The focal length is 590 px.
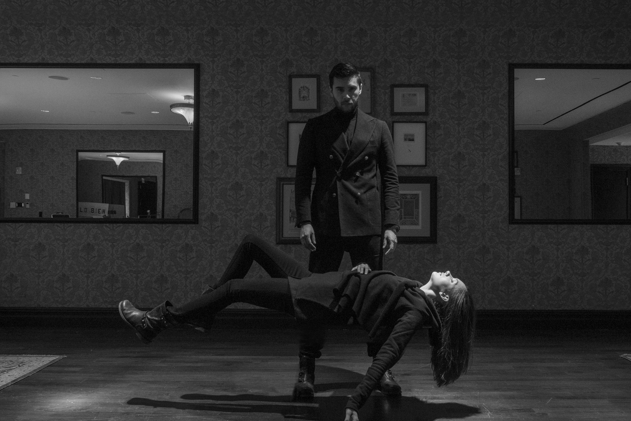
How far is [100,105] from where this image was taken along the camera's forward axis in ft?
27.7

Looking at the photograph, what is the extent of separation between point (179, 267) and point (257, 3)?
6.96ft

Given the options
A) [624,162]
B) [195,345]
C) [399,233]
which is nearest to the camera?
[195,345]

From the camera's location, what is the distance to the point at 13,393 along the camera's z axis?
2.62 m

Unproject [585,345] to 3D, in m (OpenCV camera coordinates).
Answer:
(1.73, 0.86, 3.65)

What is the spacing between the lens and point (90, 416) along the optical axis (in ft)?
7.53

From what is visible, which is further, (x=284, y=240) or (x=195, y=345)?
(x=284, y=240)

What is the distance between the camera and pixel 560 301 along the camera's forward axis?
4.38m

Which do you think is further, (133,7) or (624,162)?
(624,162)

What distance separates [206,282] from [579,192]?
8504mm

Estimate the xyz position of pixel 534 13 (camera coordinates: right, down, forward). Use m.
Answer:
(1.69, -1.52, 4.44)

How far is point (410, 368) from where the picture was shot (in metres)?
3.06

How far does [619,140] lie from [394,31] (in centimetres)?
739

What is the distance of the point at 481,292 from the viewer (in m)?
4.40

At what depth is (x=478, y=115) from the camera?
4462 millimetres

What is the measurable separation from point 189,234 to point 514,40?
2.91m

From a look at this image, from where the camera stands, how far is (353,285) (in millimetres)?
2261

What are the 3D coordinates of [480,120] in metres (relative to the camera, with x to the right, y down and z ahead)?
(1.27, -0.69, 4.46)

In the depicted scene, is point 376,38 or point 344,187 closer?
point 344,187

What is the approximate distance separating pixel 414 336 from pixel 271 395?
1655 mm

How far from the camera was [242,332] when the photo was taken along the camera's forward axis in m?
4.26

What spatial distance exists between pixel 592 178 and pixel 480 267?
8.01 m

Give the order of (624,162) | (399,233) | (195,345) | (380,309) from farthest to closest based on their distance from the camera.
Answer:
1. (624,162)
2. (399,233)
3. (195,345)
4. (380,309)
